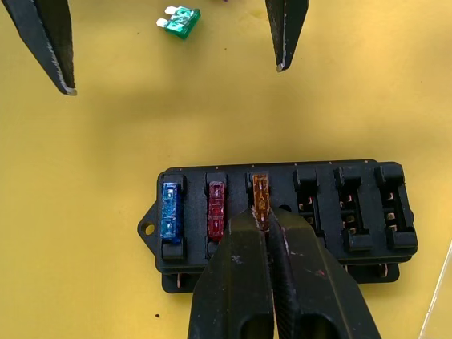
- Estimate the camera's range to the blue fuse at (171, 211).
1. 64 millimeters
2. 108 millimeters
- 2
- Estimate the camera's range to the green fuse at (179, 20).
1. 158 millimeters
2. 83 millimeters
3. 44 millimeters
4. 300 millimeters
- 1
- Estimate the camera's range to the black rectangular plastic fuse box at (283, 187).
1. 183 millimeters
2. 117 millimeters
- 2
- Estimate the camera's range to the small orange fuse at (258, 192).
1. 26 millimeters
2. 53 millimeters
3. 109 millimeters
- 3
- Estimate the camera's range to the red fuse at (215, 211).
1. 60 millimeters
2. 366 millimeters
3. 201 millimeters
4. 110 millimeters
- 4
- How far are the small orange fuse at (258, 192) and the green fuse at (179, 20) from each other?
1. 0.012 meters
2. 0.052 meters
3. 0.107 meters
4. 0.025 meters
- 3
